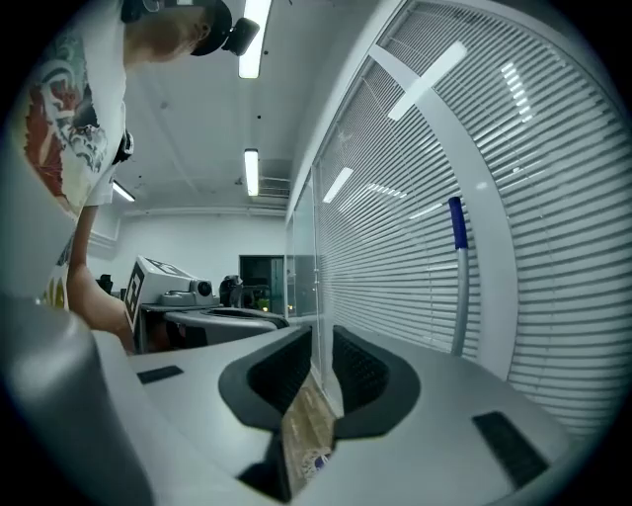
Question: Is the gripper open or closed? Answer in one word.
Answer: Open

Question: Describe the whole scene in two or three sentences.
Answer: A fisheye view looks past a pair of black gripper fingers on a grey body into a white room with long ceiling lights. On the right is a glass partition with horizontal blinds and an upright pole with a blue top. On the left, a person in a printed white T-shirt and a dark cap stands near some grey and white equipment.

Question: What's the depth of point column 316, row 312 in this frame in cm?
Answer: 154

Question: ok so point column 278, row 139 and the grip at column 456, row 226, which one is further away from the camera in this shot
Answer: point column 278, row 139

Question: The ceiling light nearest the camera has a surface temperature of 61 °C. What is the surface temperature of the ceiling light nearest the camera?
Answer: The surface temperature of that ceiling light is 61 °C.

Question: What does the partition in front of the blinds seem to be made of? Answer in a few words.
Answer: Clear glass in a frame

